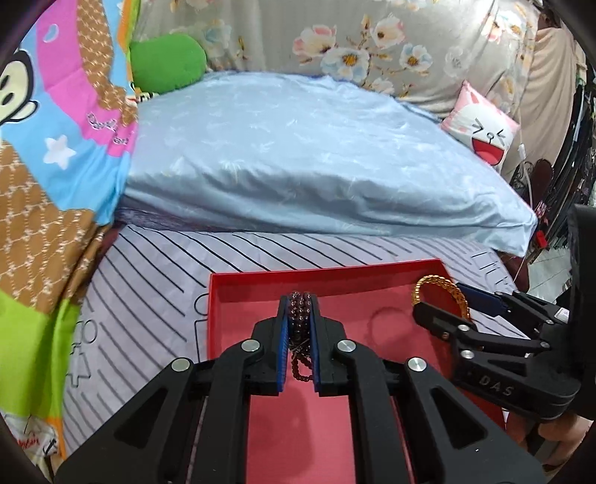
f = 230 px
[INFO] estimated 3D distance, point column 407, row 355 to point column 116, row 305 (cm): 30.5
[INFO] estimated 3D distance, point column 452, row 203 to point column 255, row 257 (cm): 39.9
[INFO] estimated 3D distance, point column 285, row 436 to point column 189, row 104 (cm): 68.3
